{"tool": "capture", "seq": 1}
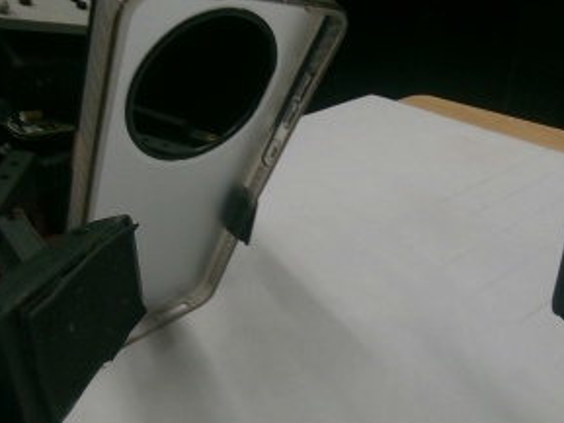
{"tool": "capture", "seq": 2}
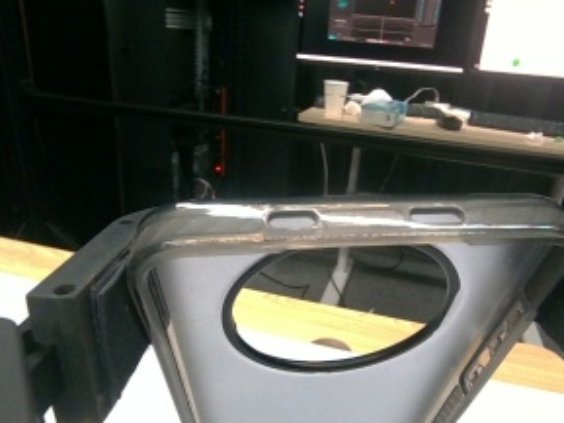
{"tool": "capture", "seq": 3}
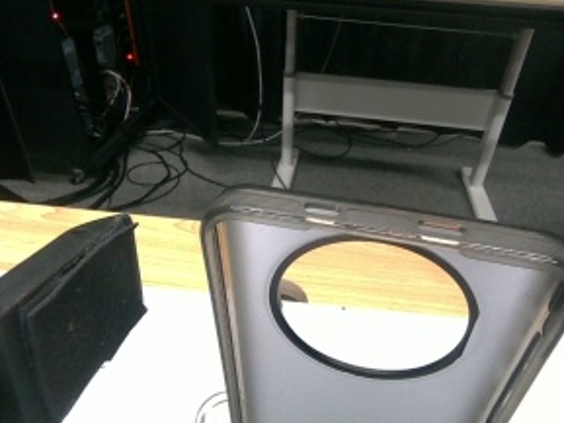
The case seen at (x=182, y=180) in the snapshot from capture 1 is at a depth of 15.5cm.
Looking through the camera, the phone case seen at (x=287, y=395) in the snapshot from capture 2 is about 9.3cm away.
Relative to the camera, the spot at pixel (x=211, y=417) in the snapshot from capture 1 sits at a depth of 20.7cm.
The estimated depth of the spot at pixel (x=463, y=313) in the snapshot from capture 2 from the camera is 8.1cm.
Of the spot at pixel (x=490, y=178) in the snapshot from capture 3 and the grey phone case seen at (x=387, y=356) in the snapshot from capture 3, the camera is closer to the grey phone case seen at (x=387, y=356) in the snapshot from capture 3.
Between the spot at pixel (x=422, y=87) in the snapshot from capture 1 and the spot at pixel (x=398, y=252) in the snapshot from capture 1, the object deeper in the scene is the spot at pixel (x=422, y=87) in the snapshot from capture 1.
